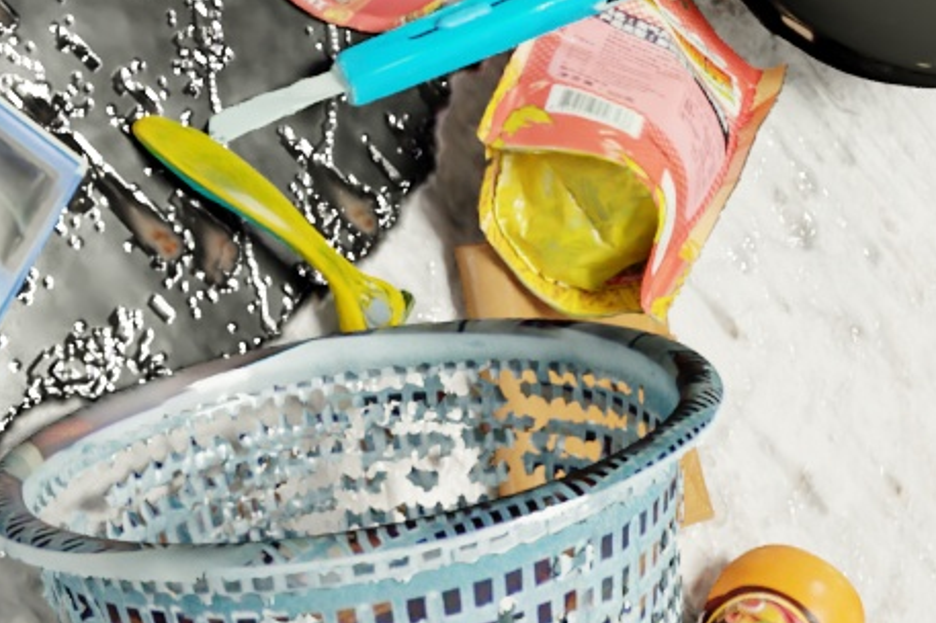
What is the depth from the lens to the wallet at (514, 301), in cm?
77.8
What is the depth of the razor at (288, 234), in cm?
69.6
